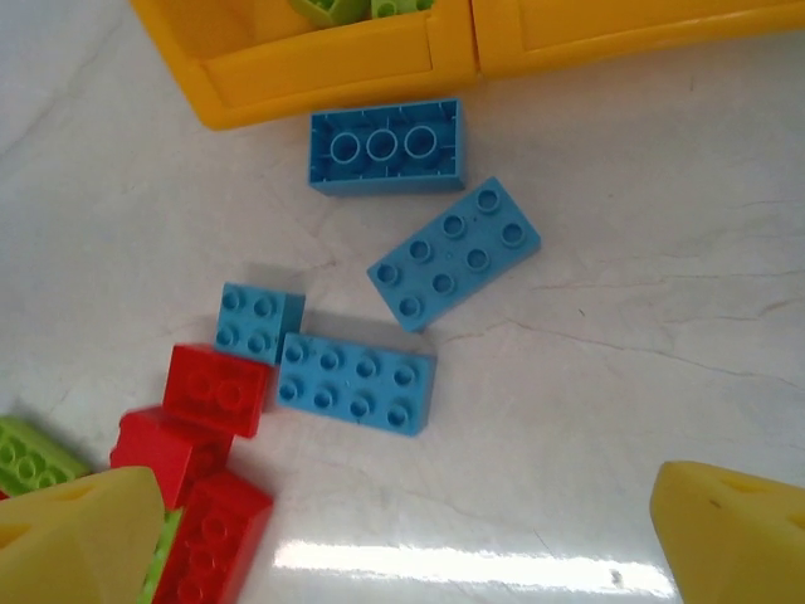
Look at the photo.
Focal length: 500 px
sideways move needed to align with the blue brick at pixel (356, 381)? No need to be exact.
left by 2 cm
Tell me whether the jaws would still fall short of the blue brick at pixel (356, 381) once pushed 20 cm along their axis. Return a boolean.
false
